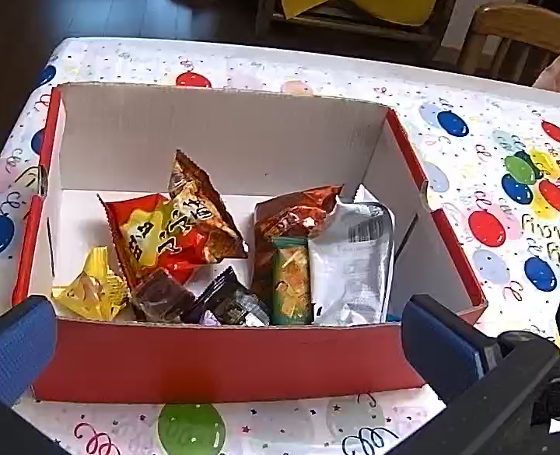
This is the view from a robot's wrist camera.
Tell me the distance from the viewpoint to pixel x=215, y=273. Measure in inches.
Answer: About 18.0 in.
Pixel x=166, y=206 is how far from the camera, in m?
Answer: About 0.411 m.
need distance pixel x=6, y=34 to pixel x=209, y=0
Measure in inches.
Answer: About 35.9 in.
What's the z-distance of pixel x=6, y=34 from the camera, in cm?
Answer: About 192.8 cm.
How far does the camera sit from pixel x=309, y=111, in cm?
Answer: About 47.1 cm.
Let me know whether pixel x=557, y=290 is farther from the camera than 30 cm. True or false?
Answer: True.
